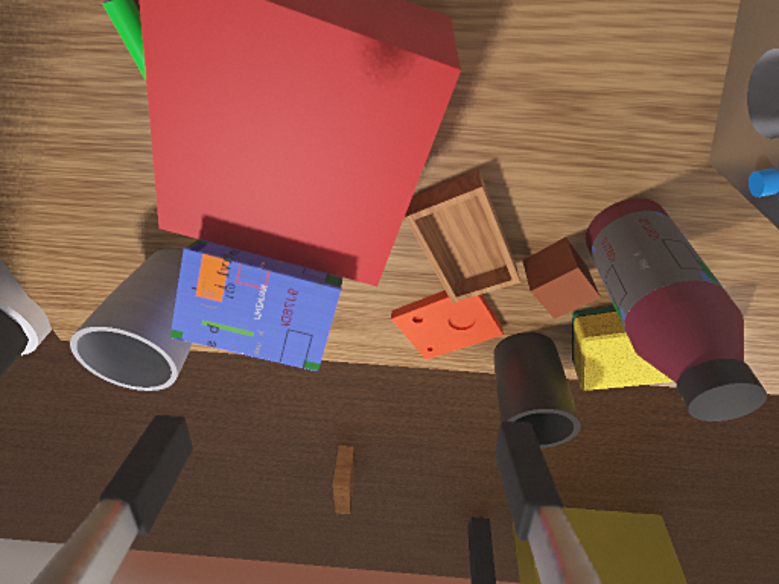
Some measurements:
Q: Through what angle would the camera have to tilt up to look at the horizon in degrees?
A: around 47°
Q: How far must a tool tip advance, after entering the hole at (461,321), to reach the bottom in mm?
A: around 3 millimeters
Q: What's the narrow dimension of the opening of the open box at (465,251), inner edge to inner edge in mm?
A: around 41 millimeters
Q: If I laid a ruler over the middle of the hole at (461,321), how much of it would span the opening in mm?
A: around 22 millimeters
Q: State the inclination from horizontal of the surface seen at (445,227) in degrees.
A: around 0°
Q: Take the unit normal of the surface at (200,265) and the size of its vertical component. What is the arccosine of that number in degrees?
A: around 24°
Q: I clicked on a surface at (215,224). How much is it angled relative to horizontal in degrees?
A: around 0°
